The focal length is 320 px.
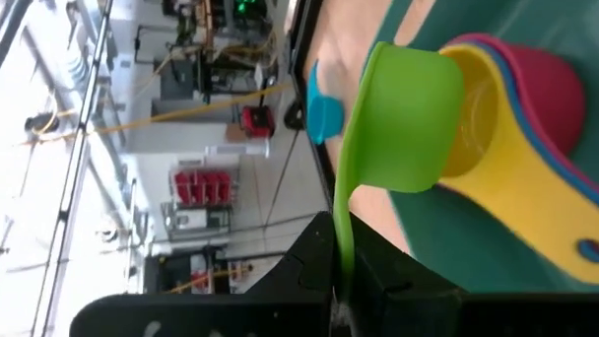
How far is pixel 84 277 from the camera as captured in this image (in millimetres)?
3513

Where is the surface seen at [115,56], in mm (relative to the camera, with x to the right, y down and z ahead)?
(-2482, -1511, 4374)

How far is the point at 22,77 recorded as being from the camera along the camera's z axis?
137.65 inches

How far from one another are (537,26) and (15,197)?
430.9 cm

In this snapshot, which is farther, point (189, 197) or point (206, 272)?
point (189, 197)

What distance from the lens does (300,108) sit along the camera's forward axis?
57.7 centimetres

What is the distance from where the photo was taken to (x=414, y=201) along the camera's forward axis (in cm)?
20.8

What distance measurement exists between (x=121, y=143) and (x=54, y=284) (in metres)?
2.161

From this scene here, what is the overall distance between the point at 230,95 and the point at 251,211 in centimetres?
197.5

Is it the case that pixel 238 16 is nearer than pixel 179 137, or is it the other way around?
pixel 238 16

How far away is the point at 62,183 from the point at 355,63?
4.205 m

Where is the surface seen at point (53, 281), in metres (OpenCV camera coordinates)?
(-2.415, 1.110, 3.146)

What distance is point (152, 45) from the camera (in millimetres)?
4484

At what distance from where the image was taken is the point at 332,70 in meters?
0.481

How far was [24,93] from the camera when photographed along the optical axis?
353.2 cm

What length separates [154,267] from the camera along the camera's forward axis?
7.969 feet

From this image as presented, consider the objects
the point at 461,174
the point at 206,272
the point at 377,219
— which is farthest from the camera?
the point at 206,272

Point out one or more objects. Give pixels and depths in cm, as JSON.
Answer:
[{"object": "red plastic measuring cup", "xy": [555, 88], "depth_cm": 15.1}, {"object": "yellow plastic measuring cup", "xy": [523, 186], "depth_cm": 14.2}, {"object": "basket", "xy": [453, 244], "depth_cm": 19.2}, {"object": "green cup", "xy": [409, 118], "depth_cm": 11.3}]
